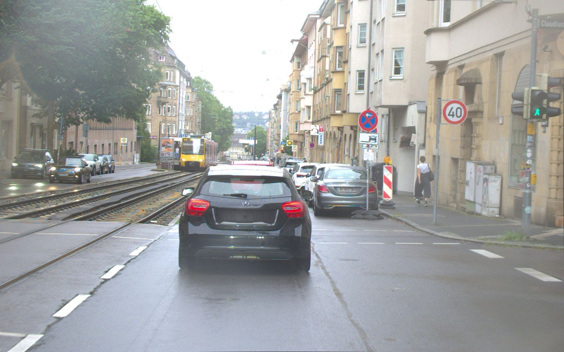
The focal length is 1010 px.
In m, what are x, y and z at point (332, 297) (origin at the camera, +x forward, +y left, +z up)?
(11.03, -0.58, -1.36)

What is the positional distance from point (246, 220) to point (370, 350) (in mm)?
6845

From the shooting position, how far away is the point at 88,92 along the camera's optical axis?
63320mm

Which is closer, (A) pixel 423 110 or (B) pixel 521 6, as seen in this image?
(B) pixel 521 6

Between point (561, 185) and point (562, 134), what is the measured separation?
1.08 m

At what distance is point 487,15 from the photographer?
2970 centimetres

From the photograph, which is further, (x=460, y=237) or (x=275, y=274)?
(x=460, y=237)

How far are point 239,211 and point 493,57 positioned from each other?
17470mm

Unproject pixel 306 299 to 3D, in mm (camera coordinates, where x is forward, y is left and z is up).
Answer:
(10700, -279, -1348)

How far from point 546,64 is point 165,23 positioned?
44.6 m

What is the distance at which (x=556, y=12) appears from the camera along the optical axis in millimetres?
21098

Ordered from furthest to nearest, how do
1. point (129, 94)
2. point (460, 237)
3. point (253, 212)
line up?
point (129, 94) → point (460, 237) → point (253, 212)

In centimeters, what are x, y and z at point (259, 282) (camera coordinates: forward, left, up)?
(1261, 25, -137)

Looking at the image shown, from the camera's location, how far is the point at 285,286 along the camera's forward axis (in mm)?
12391

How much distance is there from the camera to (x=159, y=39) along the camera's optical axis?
63562 millimetres

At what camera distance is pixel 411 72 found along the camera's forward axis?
4313 centimetres

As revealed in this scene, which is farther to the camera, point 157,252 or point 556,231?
point 556,231

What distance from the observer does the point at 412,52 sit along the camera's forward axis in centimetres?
4300

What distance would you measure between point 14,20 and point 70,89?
68.3 feet

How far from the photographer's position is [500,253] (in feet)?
54.0

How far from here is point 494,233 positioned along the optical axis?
782 inches

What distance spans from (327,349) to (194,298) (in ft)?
9.26

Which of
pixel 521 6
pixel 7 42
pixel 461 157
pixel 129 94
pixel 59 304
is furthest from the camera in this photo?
pixel 129 94
